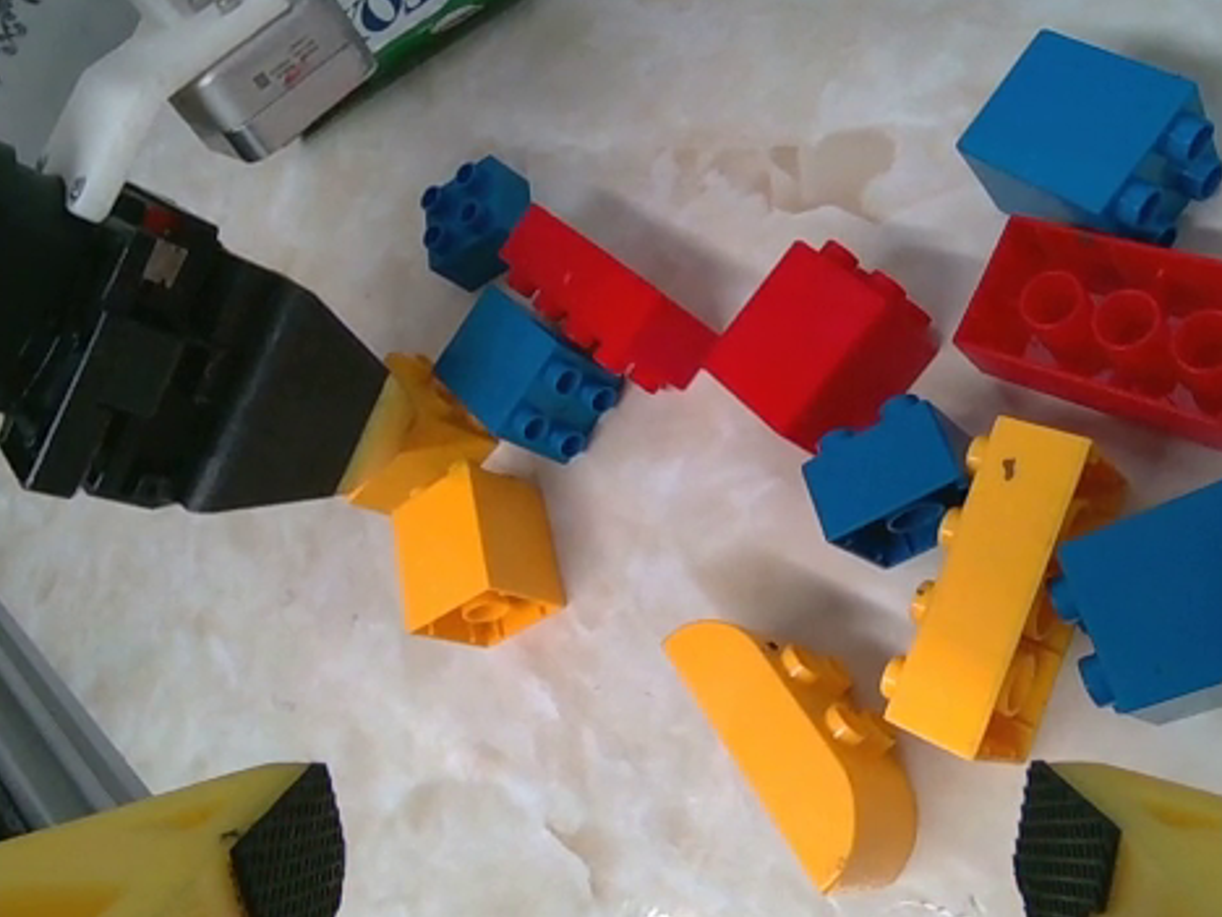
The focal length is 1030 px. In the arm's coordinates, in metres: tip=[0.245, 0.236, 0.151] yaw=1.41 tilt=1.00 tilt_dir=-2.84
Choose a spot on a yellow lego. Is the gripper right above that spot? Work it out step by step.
Yellow lego: at (818, 761)
Where the gripper would land: (1086, 837)
Error right in the picture ≈ -0.041 m
Error up in the picture ≈ 0.015 m
Picture right, in the arm's axes = (cos(yaw), sin(yaw)) = (cos(1.41), sin(1.41)) = (0.160, 0.987)
Picture up, in the arm's axes = (-sin(yaw), cos(yaw)) = (-0.987, 0.160)
Move = error right * picture right + error up * picture up = -0.041 * (0.160, 0.987) + 0.015 * (-0.987, 0.160) = (-0.021, -0.038) m
New position = tip + move = (0.245, 0.236) + (-0.021, -0.038) = (0.224, 0.198) m
Distance to move = sqrt((-0.021)^2 + (-0.038)^2) = 0.043 m
Lined up (within 0.02 m)? 0.043 >= 0.02, so no
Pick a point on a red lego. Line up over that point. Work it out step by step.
Red lego: at (1194, 348)
Where the gripper would land: (1086, 837)
Error right in the picture ≈ 0.039 m
Error up in the picture ≈ 0.087 m
Picture right, in the arm's axes = (cos(yaw), sin(yaw)) = (cos(1.41), sin(1.41)) = (0.160, 0.987)
Picture up, in the arm's axes = (-sin(yaw), cos(yaw)) = (-0.987, 0.160)
Move = error right * picture right + error up * picture up = 0.039 * (0.160, 0.987) + 0.087 * (-0.987, 0.160) = (-0.080, 0.052) m
New position = tip + move = (0.245, 0.236) + (-0.080, 0.052) = (0.165, 0.288) m
Distance to move = sqrt((-0.080)^2 + 0.052^2) = 0.095 m
Lined up to begin with (within 0.02 m)? 0.095 >= 0.02, so no
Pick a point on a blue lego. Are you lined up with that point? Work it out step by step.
Blue lego: at (1090, 139)
Where the gripper would land: (1086, 837)
Error right in the picture ≈ 0.029 m
Error up in the picture ≈ 0.132 m
Picture right, in the arm's axes = (cos(yaw), sin(yaw)) = (cos(1.41), sin(1.41)) = (0.160, 0.987)
Picture up, in the arm's axes = (-sin(yaw), cos(yaw)) = (-0.987, 0.160)
Move = error right * picture right + error up * picture up = 0.029 * (0.160, 0.987) + 0.132 * (-0.987, 0.160) = (-0.126, 0.050) m
New position = tip + move = (0.245, 0.236) + (-0.126, 0.050) = (0.119, 0.286) m
Distance to move = sqrt((-0.126)^2 + 0.050^2) = 0.136 m
Lined up (within 0.02 m)? 0.136 >= 0.02, so no
